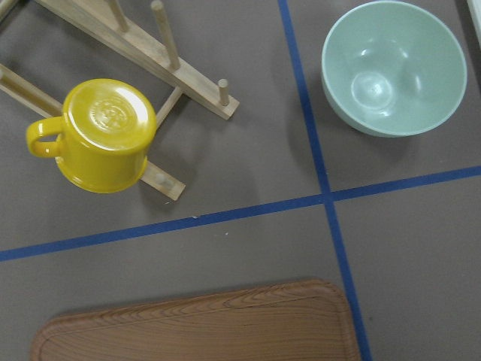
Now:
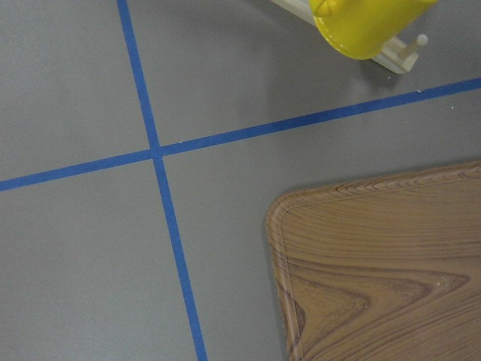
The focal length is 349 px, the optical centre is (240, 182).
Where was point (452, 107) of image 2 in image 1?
[226, 234]
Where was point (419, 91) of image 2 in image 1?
[195, 217]
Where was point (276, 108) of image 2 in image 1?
[55, 229]
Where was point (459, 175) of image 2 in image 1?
[223, 305]
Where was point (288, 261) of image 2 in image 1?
out of view
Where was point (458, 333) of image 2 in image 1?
out of view
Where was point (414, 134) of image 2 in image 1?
[189, 259]
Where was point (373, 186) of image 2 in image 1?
[137, 314]
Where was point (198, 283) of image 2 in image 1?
out of view
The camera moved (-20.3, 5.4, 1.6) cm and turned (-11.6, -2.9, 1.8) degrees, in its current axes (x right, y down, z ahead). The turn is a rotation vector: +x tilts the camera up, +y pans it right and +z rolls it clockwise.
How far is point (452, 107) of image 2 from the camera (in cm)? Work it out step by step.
Match in image 1: (226, 234)
Lens distortion: small
With the camera's turn undone = (226, 234) rotated by (11.6, 2.9, -1.8) degrees = (244, 163)
Parallax in x = 244 - 452 = -208 px
Pixels from centre = 244 - 240 = 4 px
Depth = (focal length * move right - pixels from centre * move ahead) / parallax = (349 * (-20.3) - 4 * 1.6) / (-208) = (-7084.7 - 6.4) / (-208) = -7091.1 / (-208) = 34.1 cm
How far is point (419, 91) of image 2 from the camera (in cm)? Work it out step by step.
Match in image 1: (195, 217)
Lens distortion: small
With the camera's turn undone = (195, 217) rotated by (11.6, 2.9, -1.8) degrees = (213, 147)
Parallax in x = 213 - 419 = -206 px
Pixels from centre = 213 - 240 = -27 px
Depth = (focal length * move right - pixels from centre * move ahead) / parallax = (349 * (-20.3) - (-27) * 1.6) / (-206) = (-7084.7 - (-43.2)) / (-206) = -7041.5 / (-206) = 34.2 cm
